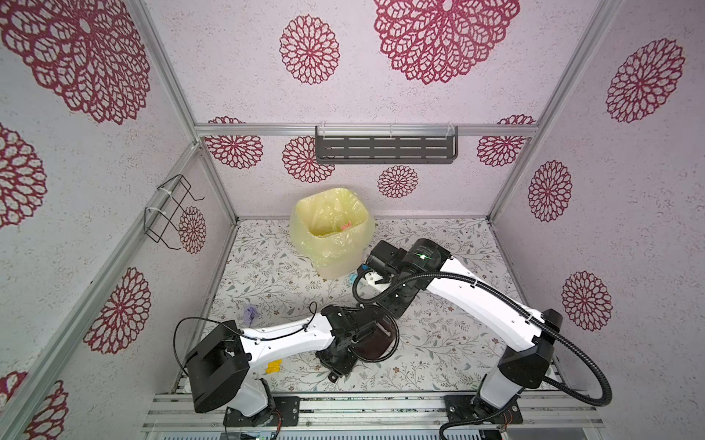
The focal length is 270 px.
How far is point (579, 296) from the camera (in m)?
0.82
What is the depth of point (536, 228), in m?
1.01
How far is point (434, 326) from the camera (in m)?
0.92
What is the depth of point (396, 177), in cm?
113.2
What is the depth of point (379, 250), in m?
0.55
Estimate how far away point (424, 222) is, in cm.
122.6
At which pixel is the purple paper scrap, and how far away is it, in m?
(250, 313), 0.929 m
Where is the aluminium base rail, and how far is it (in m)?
(545, 410), 0.775 m
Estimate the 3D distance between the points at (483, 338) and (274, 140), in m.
0.99
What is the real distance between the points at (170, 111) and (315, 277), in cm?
72.0
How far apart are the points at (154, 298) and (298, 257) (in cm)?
48.3
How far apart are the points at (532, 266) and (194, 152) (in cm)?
127.7
